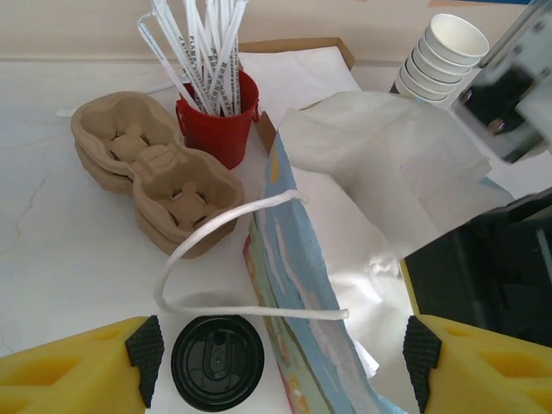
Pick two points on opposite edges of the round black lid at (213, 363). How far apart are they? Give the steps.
Physical size ~ 9.3 cm
Edges: (171, 367), (264, 360)
Size in the image = sqrt((264 - 171)**2 + (367 - 360)**2) = 93 px
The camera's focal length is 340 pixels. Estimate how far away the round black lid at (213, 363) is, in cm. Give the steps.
Distance from the camera = focal length * physical size / size in the image = 340 * 9.3 / 93 = 34.0 cm
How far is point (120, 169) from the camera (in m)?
0.363
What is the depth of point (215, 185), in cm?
40.0
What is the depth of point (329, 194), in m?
0.305
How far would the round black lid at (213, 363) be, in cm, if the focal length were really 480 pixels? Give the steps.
Distance from the camera = focal length * physical size / size in the image = 480 * 9.3 / 93 = 48.0 cm
